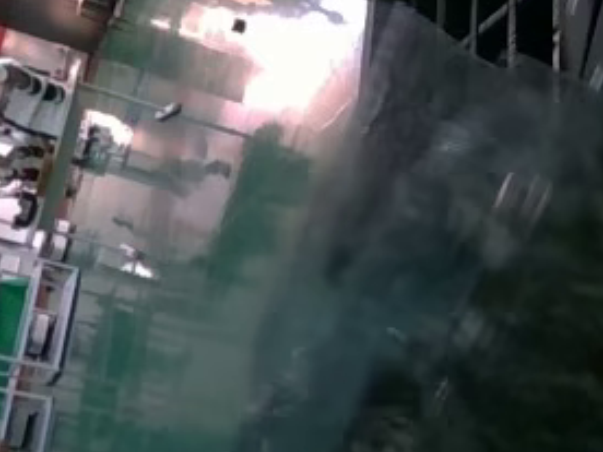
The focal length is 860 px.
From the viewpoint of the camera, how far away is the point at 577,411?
0.219 meters

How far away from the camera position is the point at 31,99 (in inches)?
263.82

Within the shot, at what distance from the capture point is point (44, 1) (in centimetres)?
728.4

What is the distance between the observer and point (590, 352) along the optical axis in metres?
0.219

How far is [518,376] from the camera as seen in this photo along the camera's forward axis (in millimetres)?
221
